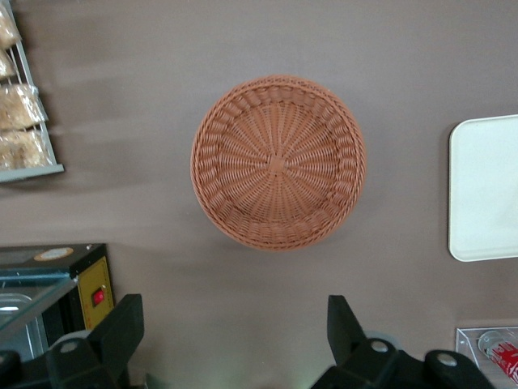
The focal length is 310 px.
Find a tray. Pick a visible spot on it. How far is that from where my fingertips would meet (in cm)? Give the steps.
Where the fingertips would meet: at (237, 299), depth ≈ 16.3 cm
Tray: at (482, 143), depth ≈ 56.0 cm
Ahead = object depth − fingertip depth = 56.0 − 16.3 = 39.7 cm
Right of the fingertips ≈ 41.0 cm
Down from the fingertips ≈ -15.1 cm
Straight-line distance = √(ahead² + right² + down²) = √(39.7² + 41.0² + (-15.1)²) = 59.0 cm
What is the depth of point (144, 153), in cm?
58.1
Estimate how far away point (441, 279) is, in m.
0.61
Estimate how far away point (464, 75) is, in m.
0.54
